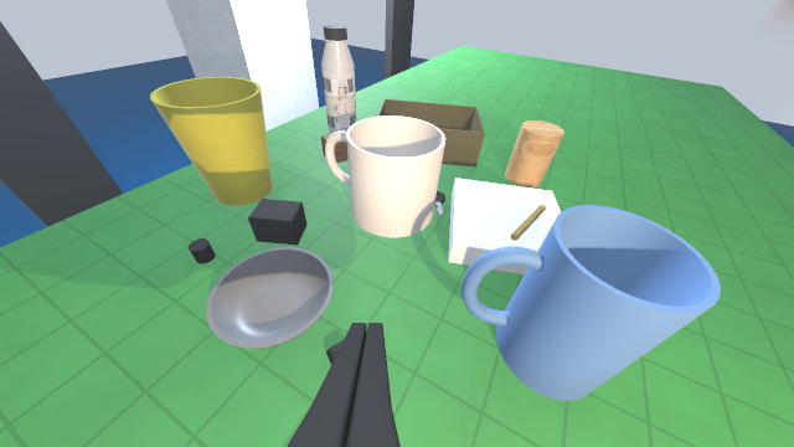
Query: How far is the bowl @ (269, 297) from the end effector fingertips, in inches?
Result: About 4.9 in
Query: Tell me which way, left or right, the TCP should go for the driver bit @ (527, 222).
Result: Right
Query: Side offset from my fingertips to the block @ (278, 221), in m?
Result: Left 0.089 m
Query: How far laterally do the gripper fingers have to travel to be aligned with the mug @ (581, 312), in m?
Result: Right 0.102 m
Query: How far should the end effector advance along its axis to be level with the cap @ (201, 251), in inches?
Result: About 4.5 in
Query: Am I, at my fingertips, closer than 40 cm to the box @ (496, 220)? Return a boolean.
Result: True
